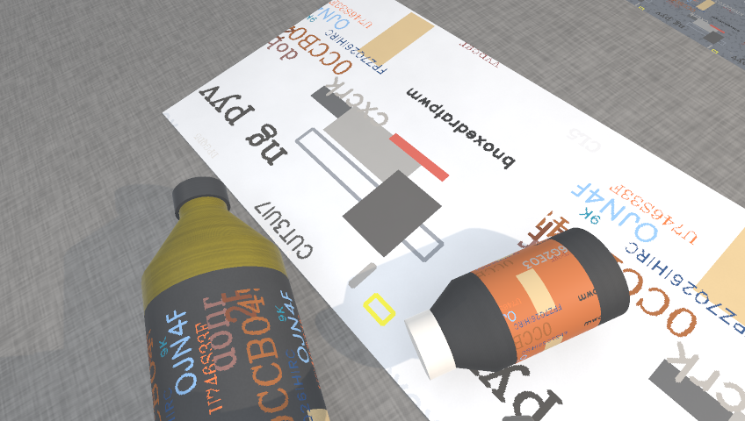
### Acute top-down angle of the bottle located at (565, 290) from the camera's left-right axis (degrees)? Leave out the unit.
22

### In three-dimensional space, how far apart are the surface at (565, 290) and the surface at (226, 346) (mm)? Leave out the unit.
146

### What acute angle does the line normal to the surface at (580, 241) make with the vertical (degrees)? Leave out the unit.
28

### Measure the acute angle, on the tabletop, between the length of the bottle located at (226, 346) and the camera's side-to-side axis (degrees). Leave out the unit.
69

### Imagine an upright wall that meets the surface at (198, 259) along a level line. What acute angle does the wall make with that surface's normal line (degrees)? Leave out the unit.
11

